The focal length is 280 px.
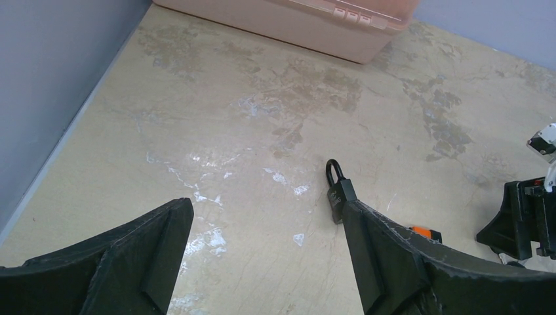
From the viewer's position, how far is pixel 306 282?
371mm

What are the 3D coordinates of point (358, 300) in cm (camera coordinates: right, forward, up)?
(10.2, 37.5, -18.9)

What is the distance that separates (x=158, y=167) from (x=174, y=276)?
289 mm

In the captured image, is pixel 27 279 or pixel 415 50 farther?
pixel 415 50

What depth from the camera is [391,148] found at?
1.557 ft

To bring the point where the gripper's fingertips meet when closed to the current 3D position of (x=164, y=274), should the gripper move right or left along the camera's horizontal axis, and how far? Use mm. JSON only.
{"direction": "left", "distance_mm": 40}

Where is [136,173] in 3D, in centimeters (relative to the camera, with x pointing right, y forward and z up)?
(-19.6, 37.6, -1.8)

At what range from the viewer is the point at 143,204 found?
14.34 inches

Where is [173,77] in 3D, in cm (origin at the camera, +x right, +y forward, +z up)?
(-17.1, 43.9, 12.9)

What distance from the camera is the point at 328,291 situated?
0.37 m

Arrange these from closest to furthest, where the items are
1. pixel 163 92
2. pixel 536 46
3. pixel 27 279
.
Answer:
pixel 27 279 < pixel 163 92 < pixel 536 46

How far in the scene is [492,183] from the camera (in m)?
0.49

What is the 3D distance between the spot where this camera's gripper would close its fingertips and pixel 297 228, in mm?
257

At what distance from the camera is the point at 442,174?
0.48 m

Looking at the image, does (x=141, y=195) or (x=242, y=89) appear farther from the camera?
(x=242, y=89)

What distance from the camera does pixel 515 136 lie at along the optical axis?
1.789 feet

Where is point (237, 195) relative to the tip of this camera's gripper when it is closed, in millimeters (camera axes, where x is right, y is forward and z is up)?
(-54, 245, -26)

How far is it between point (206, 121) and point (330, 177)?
0.20 m

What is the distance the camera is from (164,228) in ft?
0.37

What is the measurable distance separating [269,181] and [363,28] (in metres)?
0.28

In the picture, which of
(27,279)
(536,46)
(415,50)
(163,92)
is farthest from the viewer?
(536,46)

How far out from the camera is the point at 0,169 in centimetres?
32.3

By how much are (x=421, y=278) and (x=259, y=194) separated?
1.110ft

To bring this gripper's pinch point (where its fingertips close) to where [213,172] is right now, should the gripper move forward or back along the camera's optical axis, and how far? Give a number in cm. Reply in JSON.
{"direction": "forward", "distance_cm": 25.0}

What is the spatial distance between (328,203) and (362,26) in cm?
27.3

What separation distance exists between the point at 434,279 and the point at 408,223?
40.5 cm
